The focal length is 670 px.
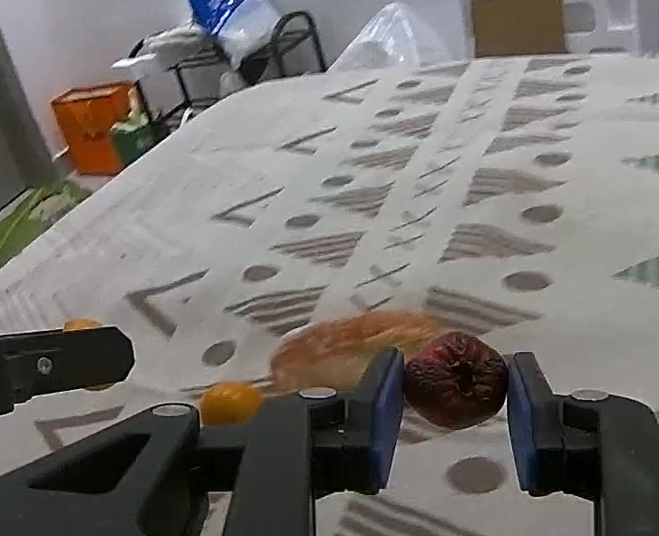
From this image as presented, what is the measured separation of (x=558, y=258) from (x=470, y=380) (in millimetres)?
158

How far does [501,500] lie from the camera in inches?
7.51

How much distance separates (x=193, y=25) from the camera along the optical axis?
6.336 ft

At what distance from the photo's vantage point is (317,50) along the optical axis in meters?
1.930

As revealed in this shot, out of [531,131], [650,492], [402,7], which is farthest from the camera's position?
[402,7]

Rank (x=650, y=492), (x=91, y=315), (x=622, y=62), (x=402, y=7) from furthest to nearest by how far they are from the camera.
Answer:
(x=402, y=7), (x=622, y=62), (x=91, y=315), (x=650, y=492)

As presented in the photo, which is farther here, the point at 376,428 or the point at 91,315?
the point at 91,315

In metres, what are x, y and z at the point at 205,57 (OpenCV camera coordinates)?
(-0.398, -0.632, 1.997)

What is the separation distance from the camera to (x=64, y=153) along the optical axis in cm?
269.7

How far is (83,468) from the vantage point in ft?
0.270

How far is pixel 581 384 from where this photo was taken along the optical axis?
0.213 m

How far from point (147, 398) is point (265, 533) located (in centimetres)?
22.9

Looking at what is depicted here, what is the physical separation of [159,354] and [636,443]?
0.827 ft

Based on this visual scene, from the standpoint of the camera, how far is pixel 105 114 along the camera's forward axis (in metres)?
2.339

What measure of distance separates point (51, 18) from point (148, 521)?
278.2cm

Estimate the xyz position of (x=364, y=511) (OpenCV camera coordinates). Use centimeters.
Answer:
(0.9, 7.7, 20.4)

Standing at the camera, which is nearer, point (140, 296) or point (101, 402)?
point (101, 402)

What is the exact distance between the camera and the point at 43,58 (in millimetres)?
2560

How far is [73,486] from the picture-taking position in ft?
0.265

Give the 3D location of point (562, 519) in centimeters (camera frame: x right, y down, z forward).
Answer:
(6.4, 7.4, 17.8)

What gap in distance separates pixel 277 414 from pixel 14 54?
284.5cm

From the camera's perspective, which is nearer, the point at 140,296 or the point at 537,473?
the point at 537,473

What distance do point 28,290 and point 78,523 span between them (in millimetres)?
361
